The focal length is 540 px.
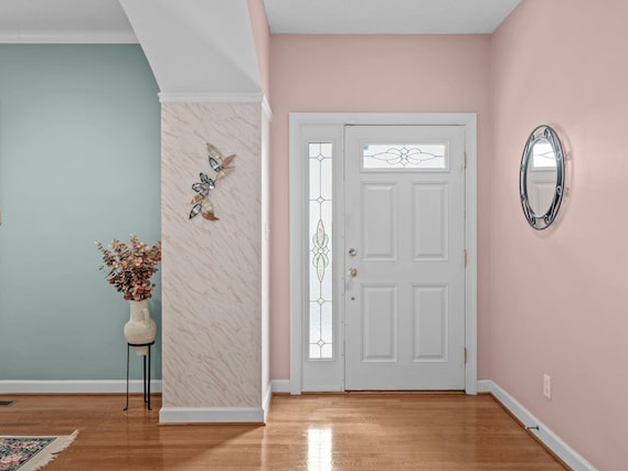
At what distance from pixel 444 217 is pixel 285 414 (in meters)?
1.89

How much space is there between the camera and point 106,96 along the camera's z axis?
4166 mm

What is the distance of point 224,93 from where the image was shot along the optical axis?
348cm

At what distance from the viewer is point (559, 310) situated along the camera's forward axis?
304 centimetres

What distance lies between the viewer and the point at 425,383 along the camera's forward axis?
4207 millimetres

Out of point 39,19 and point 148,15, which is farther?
point 39,19

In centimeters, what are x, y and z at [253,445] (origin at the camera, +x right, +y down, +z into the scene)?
(-36, 125, 320)

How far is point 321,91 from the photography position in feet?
13.7

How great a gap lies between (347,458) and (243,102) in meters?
2.26

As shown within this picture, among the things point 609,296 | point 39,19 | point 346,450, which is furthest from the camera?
point 39,19

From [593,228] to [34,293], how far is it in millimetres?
3892

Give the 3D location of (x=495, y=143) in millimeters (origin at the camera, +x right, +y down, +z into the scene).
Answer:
(1358, -688, 4061)

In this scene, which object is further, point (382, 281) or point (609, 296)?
point (382, 281)

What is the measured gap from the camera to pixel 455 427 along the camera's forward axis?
3473mm

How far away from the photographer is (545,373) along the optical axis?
3208 millimetres

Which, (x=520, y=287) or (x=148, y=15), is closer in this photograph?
(x=148, y=15)

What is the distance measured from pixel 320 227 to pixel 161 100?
1.50 metres

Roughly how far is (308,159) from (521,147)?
154 centimetres

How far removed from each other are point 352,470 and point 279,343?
4.79ft

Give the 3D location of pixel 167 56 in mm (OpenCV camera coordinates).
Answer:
(-882, -1074, 3225)

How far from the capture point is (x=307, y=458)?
2998 millimetres

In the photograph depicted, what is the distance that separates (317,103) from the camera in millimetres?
4161

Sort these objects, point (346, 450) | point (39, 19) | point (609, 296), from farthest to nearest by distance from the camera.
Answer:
1. point (39, 19)
2. point (346, 450)
3. point (609, 296)
